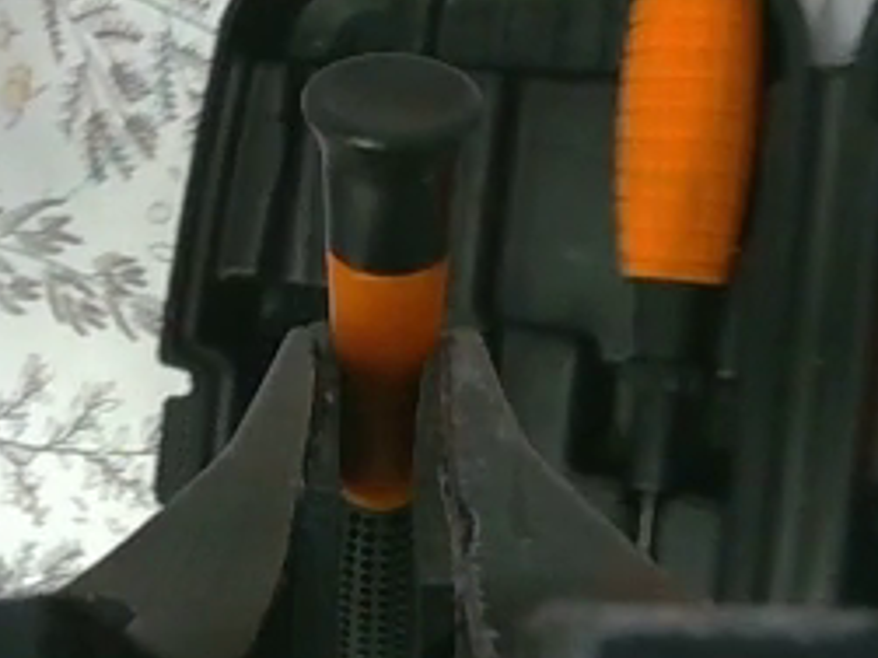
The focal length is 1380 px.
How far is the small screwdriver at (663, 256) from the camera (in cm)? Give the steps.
Actual size ≈ 2.2 cm
Endpoints: (619, 253), (734, 263)
Apparent size = √((734 - 619)² + (263 - 253)²) = 115 px
Depth = focal length × actual size / apparent size = 1380 × 2.2 / 115 = 26.4 cm
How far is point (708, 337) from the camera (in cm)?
27.0
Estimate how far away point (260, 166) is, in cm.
32.8
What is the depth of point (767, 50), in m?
0.272
